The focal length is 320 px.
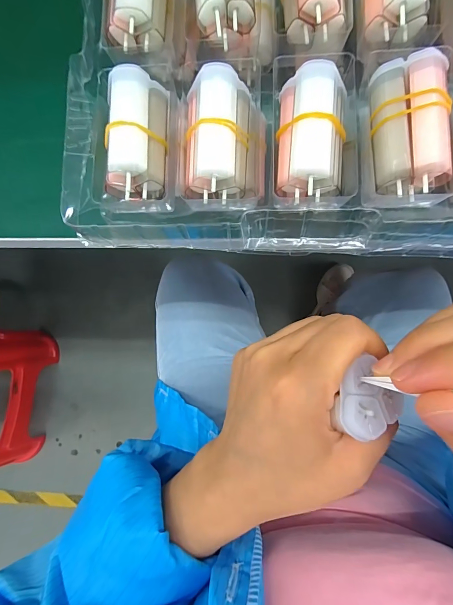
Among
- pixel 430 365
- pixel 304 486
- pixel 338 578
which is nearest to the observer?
pixel 430 365

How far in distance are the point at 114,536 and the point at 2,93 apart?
575mm

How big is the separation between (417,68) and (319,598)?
0.898 feet

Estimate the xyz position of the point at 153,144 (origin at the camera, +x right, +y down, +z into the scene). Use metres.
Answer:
(-0.043, -0.092, 0.184)

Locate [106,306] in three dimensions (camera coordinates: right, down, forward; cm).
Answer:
(-35.1, 1.1, 92.6)

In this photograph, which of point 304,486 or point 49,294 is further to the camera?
point 49,294

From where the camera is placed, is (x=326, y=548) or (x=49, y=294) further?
(x=49, y=294)

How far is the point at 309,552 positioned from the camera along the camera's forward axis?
18.0cm

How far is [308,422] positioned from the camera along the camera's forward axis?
0.134 metres

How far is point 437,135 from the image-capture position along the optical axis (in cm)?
16.1

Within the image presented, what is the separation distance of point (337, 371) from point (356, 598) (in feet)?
0.405

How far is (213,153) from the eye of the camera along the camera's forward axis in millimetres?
172

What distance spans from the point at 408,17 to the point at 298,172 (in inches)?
4.49

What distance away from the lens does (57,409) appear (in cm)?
89.1

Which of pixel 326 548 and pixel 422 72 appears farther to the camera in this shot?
pixel 326 548

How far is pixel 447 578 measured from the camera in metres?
0.161

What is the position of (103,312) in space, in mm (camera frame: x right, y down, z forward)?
(-362, 31, 927)

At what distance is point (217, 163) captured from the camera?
6.77 inches

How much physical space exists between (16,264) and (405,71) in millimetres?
1086

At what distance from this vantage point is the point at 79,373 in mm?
905

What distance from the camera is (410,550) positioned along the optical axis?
177 mm

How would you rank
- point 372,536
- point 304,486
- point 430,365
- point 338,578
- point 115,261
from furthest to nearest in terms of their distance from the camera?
1. point 115,261
2. point 372,536
3. point 338,578
4. point 304,486
5. point 430,365

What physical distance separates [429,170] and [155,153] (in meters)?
0.150
